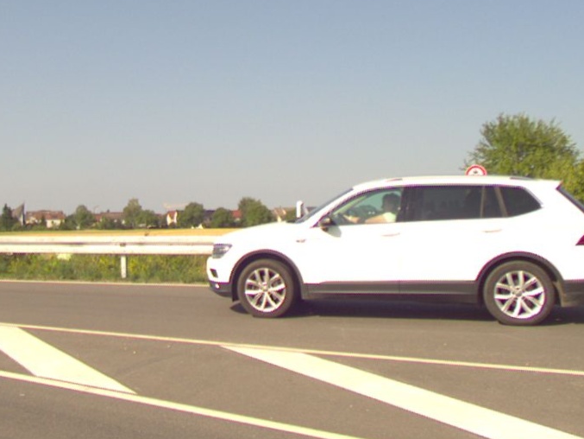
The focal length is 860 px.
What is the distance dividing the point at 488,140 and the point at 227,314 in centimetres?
5877

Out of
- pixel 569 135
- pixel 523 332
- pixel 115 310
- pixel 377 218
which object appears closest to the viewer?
pixel 523 332

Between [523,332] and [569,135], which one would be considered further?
[569,135]

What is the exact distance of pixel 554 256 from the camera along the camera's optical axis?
9.69m

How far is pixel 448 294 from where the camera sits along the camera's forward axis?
993cm

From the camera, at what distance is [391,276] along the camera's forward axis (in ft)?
32.8

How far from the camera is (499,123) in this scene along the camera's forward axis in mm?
66811

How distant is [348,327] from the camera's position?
9.72m

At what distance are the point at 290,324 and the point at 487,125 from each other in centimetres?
6000

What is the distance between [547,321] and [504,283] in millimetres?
732

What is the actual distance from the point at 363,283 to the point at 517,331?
1.66 meters

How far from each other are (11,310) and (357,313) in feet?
14.6

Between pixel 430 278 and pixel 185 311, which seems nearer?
pixel 430 278

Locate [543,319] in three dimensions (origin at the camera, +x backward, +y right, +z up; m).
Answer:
(-10.33, 2.75, -1.07)

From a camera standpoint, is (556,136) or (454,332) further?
(556,136)

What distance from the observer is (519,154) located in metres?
65.9

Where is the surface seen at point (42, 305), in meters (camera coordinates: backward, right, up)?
(-11.76, -3.50, -1.18)

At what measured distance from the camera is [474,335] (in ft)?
30.0

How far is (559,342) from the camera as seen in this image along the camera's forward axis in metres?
8.75

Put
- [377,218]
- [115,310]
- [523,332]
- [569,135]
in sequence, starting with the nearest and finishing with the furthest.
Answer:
[523,332]
[377,218]
[115,310]
[569,135]

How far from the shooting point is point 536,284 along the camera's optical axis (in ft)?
32.3

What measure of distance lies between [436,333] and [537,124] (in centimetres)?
6012

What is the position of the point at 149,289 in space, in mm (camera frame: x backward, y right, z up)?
(-13829, -2330, -1093)
